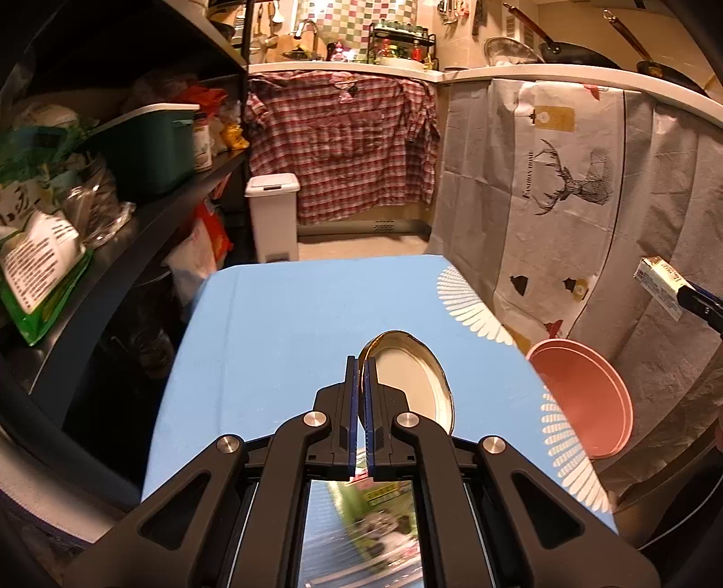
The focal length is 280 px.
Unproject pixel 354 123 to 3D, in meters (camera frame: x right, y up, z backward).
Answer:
(-0.033, 0.702, -0.993)

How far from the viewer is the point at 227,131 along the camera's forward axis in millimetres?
845

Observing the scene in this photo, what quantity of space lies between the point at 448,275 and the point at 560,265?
1.033ft

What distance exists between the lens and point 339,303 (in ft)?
1.378

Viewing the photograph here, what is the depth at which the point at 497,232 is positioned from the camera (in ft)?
2.467

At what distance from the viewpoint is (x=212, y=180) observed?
54.0 centimetres

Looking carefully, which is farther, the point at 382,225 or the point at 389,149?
the point at 382,225

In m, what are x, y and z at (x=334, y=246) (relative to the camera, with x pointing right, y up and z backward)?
(-0.128, 0.224, -1.278)

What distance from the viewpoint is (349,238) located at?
1.344 metres

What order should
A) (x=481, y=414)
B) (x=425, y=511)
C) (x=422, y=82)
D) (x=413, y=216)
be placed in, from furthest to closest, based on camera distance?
(x=413, y=216) > (x=422, y=82) > (x=481, y=414) > (x=425, y=511)

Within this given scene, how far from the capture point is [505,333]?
1.240 feet

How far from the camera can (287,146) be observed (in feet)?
3.243

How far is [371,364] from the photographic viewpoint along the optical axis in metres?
0.117

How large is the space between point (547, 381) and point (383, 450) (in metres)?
0.554

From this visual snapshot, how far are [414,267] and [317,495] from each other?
0.421 metres

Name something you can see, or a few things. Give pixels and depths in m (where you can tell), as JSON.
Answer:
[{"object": "plaid cloth", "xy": [343, 144], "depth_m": 1.037}, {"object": "round gold-edged jar lid", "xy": [413, 380], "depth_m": 0.166}, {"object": "white pedal bin", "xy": [274, 217], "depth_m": 0.949}, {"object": "tissue pack", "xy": [660, 285]}, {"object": "blue table", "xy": [288, 326], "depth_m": 0.371}, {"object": "grey deer-print cloth", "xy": [565, 190], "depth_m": 0.468}]

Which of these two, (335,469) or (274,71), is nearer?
(335,469)

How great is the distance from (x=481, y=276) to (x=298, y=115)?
3.023 feet
